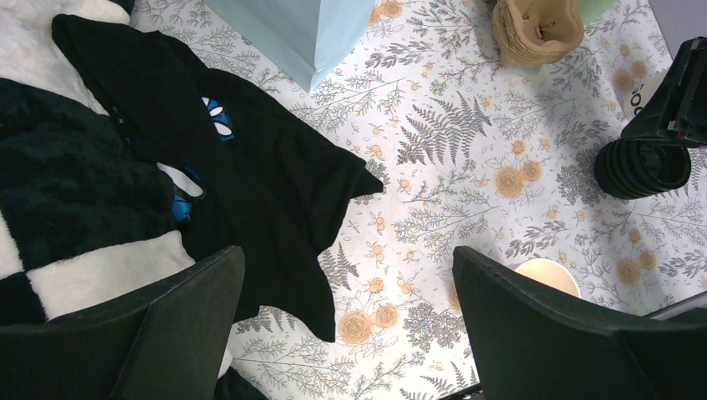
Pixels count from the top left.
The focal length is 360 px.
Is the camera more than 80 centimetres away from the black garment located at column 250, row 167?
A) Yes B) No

B)

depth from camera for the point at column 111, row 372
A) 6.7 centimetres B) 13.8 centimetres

A)

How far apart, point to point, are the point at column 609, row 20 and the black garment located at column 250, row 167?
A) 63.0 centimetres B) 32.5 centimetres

A)

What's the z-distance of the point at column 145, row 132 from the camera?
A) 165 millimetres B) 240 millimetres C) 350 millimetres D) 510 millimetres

C)

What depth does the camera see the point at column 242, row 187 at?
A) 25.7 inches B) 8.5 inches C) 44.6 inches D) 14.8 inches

D)

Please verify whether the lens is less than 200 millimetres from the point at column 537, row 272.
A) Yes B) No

B)

